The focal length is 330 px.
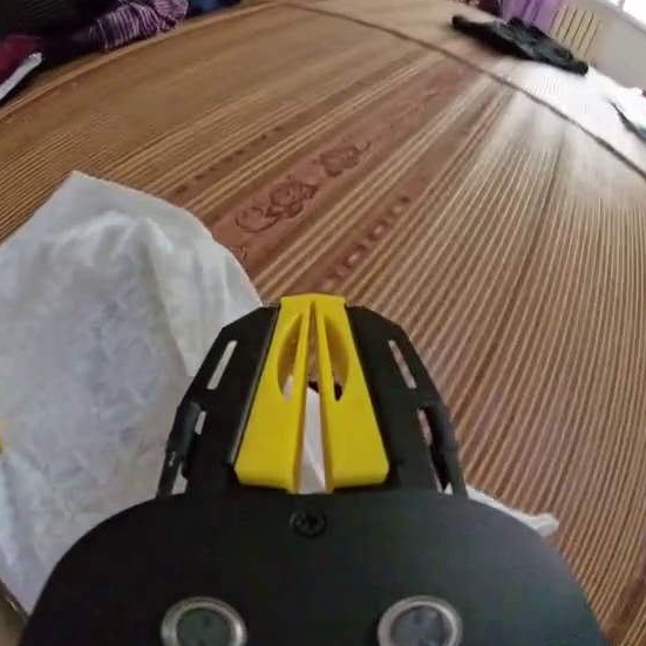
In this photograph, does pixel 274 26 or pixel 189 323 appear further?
pixel 274 26

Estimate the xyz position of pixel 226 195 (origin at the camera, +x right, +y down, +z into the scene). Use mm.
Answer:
(-113, -146, 354)

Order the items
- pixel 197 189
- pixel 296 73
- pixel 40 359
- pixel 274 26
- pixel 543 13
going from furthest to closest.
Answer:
pixel 543 13 → pixel 274 26 → pixel 296 73 → pixel 197 189 → pixel 40 359

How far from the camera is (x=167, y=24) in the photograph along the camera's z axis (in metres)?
0.571

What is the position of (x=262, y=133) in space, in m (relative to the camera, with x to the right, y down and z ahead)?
(-0.087, -0.265, 0.409)

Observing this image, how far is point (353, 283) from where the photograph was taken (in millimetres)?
322

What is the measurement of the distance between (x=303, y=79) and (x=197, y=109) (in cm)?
20.9

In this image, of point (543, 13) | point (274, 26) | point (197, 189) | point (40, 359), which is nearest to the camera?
point (40, 359)

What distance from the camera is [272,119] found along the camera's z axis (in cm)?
42.5

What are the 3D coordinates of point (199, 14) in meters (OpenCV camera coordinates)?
(-0.368, -0.884, 0.643)

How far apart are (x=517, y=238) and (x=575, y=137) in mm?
436

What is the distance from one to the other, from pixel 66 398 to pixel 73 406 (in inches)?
0.44

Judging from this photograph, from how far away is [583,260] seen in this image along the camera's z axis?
1.202ft

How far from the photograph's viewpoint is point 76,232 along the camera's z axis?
0.297 metres

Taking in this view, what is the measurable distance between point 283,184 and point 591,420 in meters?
0.440

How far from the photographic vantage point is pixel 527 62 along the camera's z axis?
713mm

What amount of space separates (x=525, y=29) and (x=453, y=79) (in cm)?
96.5

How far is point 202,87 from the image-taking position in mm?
455

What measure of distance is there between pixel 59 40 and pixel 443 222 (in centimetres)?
114.1

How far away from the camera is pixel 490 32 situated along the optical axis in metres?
0.714

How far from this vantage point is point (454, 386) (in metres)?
0.287

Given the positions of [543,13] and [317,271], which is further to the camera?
[543,13]

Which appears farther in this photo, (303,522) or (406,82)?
(406,82)
